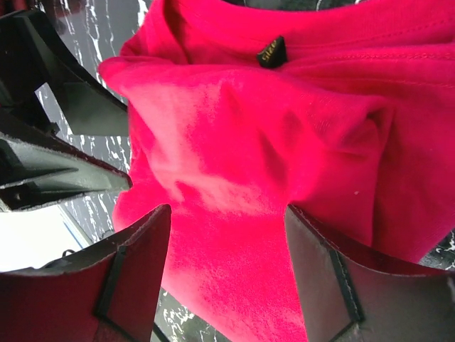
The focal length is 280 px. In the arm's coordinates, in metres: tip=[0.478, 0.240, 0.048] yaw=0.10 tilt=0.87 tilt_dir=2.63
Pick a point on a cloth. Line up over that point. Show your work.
Cloth: pixel (340, 133)
Going straight down, the gripper lands at: (242, 202)
Gap right in the image ≈ 0.052 m
Gap up in the image ≈ 0.051 m
Image right, in the arm's axes = (cos(yaw), sin(yaw)) = (cos(0.10), sin(0.10)) = (0.995, 0.100)
Image up, in the arm's axes = (-sin(yaw), cos(yaw)) = (-0.100, 0.995)
Move = gap right · image right + gap up · image up = 0.052 · (0.995, 0.100) + 0.051 · (-0.100, 0.995) = (0.047, 0.056) m
Goal = tip + move = (0.478, 0.240) + (0.047, 0.056) = (0.525, 0.296) m
Length of the move = √(0.047² + 0.056²) = 0.073 m
Lined up before the move (within 0.02 m)? 0.073 ≥ 0.02, so no
